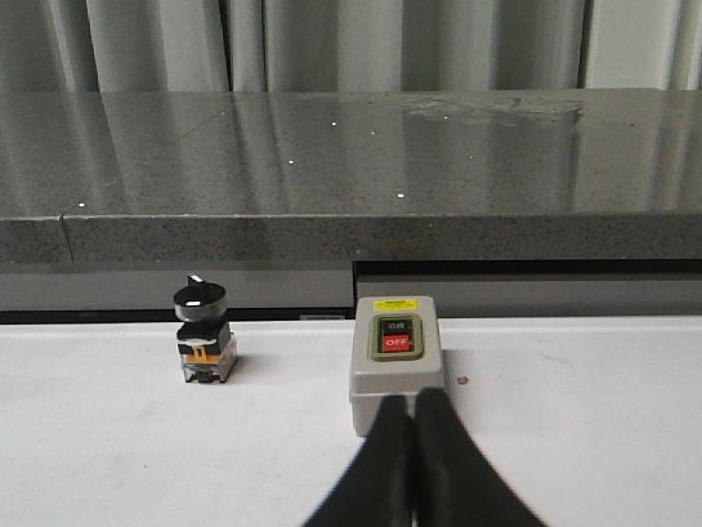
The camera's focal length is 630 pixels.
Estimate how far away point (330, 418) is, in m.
0.427
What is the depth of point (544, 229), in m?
0.518
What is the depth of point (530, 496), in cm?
36.2
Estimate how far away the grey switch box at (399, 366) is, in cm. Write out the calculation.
Physical span ≈ 5.6 cm
Edge pixels: (352, 366), (442, 366)
Span in pixels = 442 - 352 = 90 px
Depth = focal length · physical span / span in pixels = 630 · 5.6 / 90 = 39.2 cm
